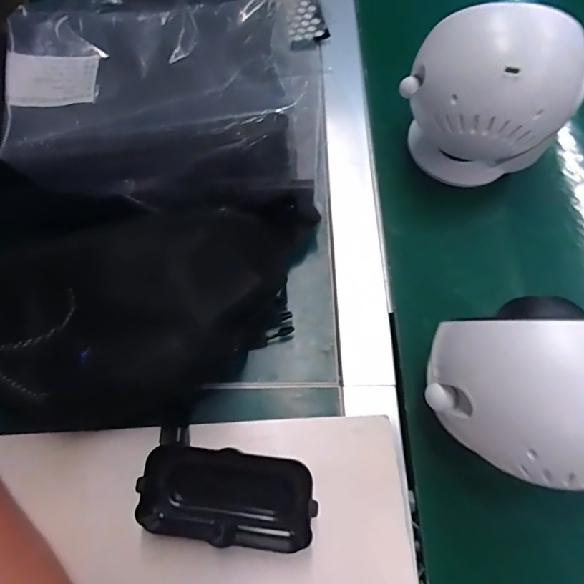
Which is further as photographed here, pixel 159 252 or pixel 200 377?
pixel 200 377

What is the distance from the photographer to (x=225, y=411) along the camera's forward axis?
32.1 cm

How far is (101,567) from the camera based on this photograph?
0.905 feet

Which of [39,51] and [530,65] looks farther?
[39,51]

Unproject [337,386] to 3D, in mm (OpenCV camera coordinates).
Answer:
(33, 69, 327)

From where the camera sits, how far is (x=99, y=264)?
287mm

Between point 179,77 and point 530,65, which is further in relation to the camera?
point 179,77

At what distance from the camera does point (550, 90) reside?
281 mm

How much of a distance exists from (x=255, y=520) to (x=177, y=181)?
23.9cm

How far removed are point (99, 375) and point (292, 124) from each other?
0.227 metres

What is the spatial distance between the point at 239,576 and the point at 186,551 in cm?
3.8

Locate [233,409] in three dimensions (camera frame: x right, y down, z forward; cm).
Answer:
(-4.4, 8.7, 32.1)

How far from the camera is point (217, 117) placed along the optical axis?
287 millimetres

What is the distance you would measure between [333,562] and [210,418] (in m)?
0.123

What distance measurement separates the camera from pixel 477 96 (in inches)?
11.53

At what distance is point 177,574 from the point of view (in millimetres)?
283

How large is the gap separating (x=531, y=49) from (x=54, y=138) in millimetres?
313

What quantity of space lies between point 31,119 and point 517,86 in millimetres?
331

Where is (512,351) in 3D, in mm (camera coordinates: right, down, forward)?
(109, 29, 223)

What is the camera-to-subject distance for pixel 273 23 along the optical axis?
0.330 meters

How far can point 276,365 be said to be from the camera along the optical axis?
335mm
